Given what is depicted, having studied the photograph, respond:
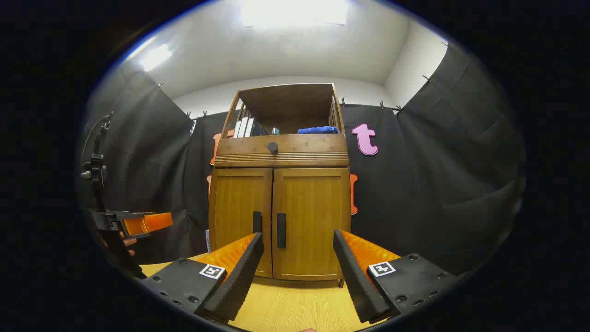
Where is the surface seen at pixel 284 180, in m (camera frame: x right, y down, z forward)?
(-0.041, 0.045, 0.540)

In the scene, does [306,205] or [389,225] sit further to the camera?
[389,225]

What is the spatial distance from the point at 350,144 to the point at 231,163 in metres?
0.852

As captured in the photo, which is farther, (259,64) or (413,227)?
(259,64)

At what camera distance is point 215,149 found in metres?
1.135

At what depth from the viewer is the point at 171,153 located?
0.931 metres

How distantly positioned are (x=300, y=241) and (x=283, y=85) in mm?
955

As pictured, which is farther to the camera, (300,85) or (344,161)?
(300,85)

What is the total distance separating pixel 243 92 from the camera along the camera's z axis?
83.2 cm

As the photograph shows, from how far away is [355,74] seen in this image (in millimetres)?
1999

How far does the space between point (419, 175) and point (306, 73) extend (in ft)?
8.069

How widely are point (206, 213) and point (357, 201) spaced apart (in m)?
1.188

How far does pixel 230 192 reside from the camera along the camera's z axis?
54.8cm

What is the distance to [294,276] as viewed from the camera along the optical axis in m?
0.421

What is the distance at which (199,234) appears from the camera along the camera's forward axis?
3.197 ft

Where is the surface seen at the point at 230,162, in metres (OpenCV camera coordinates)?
(-0.278, -0.034, 0.586)

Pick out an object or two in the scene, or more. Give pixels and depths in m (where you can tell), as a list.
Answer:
- cabinet [281,184]: 0.537 m
- pale wood floor [295,306]
- round knob [272,147]: 0.549 m
- blue cloth [318,129]: 0.633 m

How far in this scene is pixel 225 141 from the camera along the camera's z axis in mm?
630
